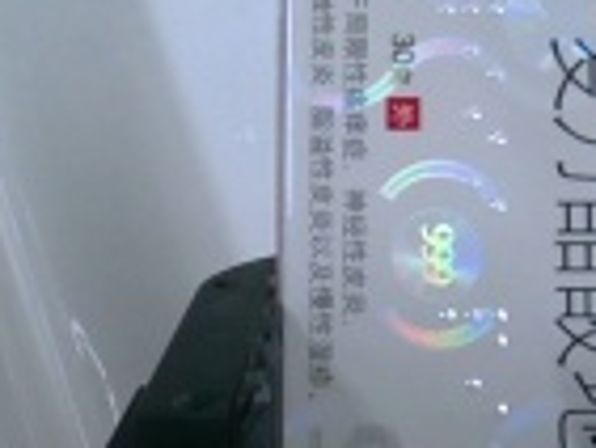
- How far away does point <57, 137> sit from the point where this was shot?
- 0.290 metres
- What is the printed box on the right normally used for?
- It is normally used to hold and protect a medicine for the skin.
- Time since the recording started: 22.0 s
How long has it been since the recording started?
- It has been 22.0 seconds since the recording started.
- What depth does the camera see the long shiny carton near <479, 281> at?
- 0.084 metres
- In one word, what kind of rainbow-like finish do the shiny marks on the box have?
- Holographic
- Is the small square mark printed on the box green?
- No, it's red.
